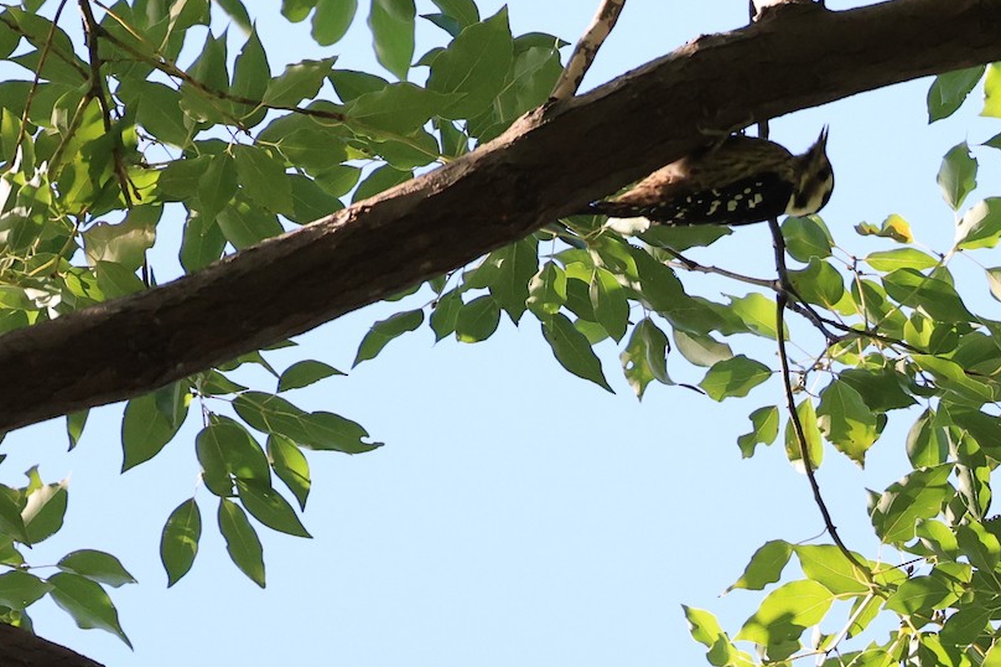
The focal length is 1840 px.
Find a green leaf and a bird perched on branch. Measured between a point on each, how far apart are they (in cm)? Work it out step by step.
Green leaf: pixel (787, 613), depth ≈ 171.9 cm
Bird perched on branch: pixel (730, 185), depth ≈ 179.0 cm
Gap in the image plane ≈ 40.4 cm
Depth gap = 179.0 - 171.9 = 7.1 cm
Distance = √(gap in the image plane² + depth gap²) = √(40.4² + 7.1²) = 41.0 cm
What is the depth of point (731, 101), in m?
1.432
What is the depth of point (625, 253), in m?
1.855
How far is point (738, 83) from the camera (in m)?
1.434
